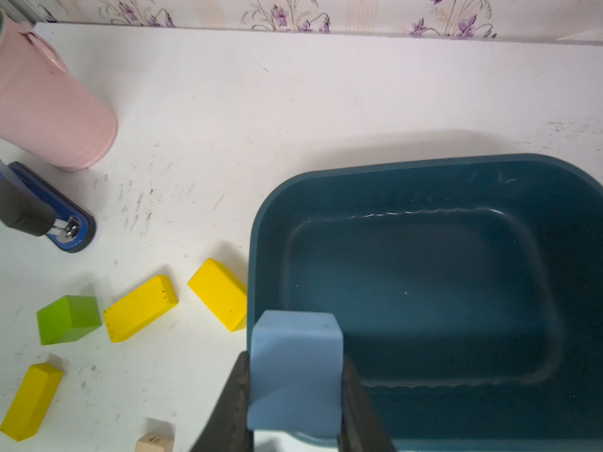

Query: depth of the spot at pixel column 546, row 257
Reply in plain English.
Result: Close to 0.197 meters.
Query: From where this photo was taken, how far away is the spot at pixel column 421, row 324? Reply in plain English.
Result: It's about 0.215 meters away.
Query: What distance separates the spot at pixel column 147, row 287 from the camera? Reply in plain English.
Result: Maybe 0.236 meters.
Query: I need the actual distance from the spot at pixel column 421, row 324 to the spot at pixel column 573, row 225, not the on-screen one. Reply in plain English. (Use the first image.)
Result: Somewhere around 0.124 meters.
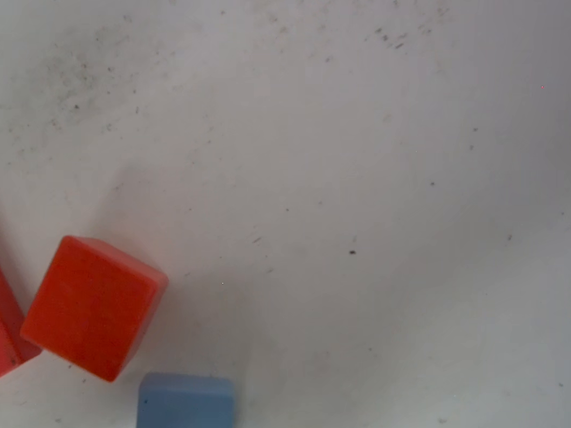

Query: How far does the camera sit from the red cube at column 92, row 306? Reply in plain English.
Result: Around 0.093 meters.
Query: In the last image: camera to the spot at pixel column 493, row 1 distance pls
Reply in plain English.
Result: Maybe 0.157 meters.
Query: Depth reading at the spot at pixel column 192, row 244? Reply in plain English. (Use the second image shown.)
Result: 0.123 meters or so.
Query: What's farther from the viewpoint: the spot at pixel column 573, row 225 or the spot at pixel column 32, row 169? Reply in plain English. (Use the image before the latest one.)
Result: It would be the spot at pixel column 32, row 169.
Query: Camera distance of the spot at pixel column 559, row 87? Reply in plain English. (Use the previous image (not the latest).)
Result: The depth is 0.268 meters.
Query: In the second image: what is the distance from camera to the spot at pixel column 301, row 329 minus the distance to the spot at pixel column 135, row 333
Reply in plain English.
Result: 0.034 meters.
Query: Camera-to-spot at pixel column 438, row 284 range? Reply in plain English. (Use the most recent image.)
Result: I'd say 0.142 meters.
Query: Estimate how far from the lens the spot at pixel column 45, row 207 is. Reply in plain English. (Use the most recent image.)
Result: Approximately 0.112 meters.
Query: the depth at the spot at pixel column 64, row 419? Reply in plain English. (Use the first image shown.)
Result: I'd estimate 0.225 meters.
